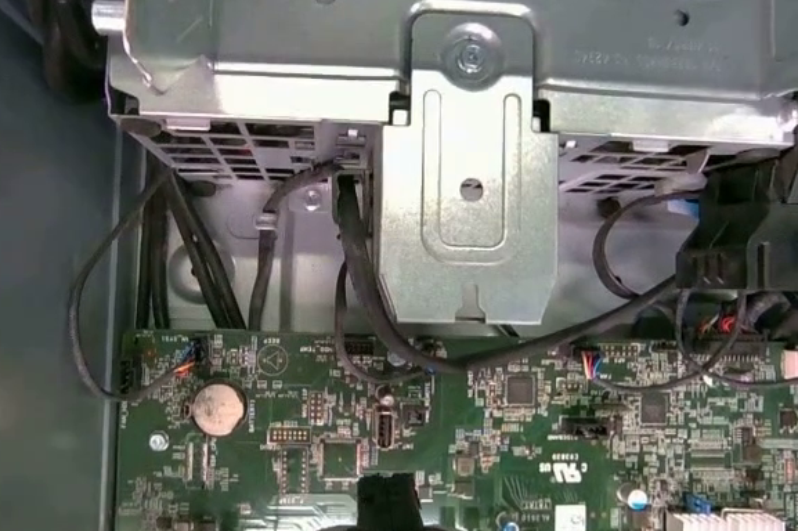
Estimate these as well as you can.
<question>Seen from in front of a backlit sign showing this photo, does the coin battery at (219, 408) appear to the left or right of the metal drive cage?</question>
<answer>left</answer>
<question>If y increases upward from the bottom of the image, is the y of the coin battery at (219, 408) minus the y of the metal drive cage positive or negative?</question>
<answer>negative</answer>
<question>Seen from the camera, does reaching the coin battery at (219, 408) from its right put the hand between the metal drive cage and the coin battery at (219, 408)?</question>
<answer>yes</answer>
